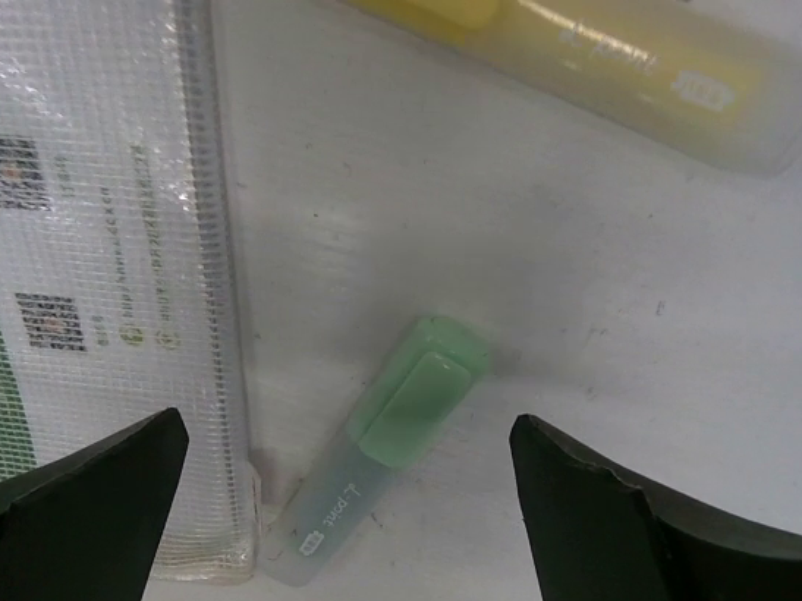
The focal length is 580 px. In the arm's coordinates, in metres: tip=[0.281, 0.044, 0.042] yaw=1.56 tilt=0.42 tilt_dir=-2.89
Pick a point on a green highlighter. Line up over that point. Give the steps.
Green highlighter: pixel (398, 418)
Going straight down, the gripper lands at: (361, 373)
Error right in the picture ~ 0.012 m
Error up in the picture ~ -0.009 m
Picture right, in the arm's axes = (cos(yaw), sin(yaw)) = (cos(1.56), sin(1.56)) = (0.011, 1.000)
Picture up, in the arm's axes = (-sin(yaw), cos(yaw)) = (-1.000, 0.011)
Move = error right * picture right + error up * picture up = 0.012 * (0.011, 1.000) + (-0.009) * (-1.000, 0.011) = (0.009, 0.012) m
Goal = tip + move = (0.281, 0.044) + (0.009, 0.012) = (0.290, 0.056) m
Distance to move = sqrt(0.009**2 + 0.012**2) = 0.015 m
Lined up before moving (within 0.02 m)? 0.015 < 0.02, so yes
